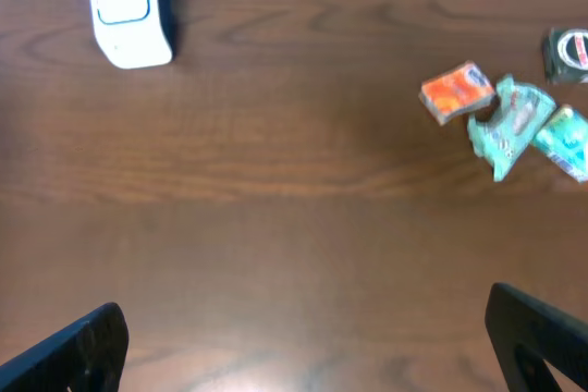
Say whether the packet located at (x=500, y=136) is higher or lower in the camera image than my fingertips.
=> In the camera image, the packet located at (x=500, y=136) appears higher than the fingertips.
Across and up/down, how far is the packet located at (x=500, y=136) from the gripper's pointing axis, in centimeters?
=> Aligning the claw with the packet located at (x=500, y=136) in the end effector's frame takes 23.4 centimeters right and 3.6 centimeters down.
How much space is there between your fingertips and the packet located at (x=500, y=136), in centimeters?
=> Straight-line range from the fingertips to the packet located at (x=500, y=136): 40.3 centimeters.
